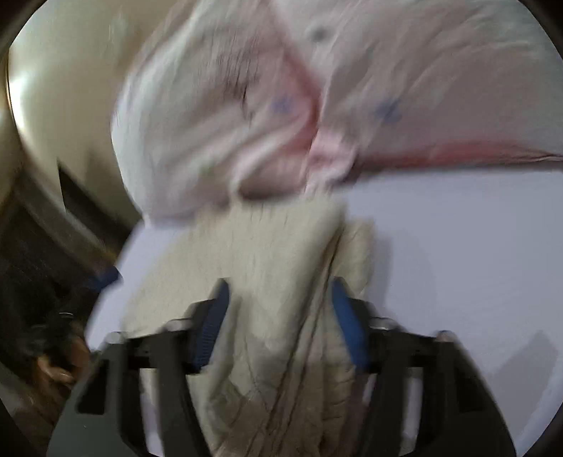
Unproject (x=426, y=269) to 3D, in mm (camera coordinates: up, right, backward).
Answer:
(-26, 95, -137)

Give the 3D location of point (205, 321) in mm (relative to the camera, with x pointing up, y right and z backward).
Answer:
(-31, -26, -75)

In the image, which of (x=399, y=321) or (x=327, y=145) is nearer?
(x=399, y=321)

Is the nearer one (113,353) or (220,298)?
(113,353)

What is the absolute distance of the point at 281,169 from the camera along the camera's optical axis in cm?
24.6

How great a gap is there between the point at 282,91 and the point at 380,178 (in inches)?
5.42

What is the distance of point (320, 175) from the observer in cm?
23.7

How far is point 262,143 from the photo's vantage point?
0.833 feet

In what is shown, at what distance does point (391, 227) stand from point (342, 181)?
0.08 meters

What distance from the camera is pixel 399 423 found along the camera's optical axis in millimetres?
35

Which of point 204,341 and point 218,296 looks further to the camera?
point 218,296

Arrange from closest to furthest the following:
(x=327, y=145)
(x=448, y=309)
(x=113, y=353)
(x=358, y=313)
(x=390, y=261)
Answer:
(x=113, y=353)
(x=358, y=313)
(x=448, y=309)
(x=390, y=261)
(x=327, y=145)

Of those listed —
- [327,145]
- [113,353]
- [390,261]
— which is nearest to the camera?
[113,353]

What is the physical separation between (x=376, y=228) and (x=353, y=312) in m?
0.12

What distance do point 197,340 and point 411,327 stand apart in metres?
0.12

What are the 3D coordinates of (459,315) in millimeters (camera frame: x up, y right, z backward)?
(-49, 103, -107)

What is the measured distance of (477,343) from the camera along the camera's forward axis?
0.09 m

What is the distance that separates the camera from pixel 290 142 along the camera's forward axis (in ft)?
0.81

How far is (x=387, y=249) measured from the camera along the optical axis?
164 millimetres

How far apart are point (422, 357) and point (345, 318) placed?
1.29 inches

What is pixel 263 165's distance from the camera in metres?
0.25

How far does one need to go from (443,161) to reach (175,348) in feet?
0.75

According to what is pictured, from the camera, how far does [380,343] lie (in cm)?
6.2
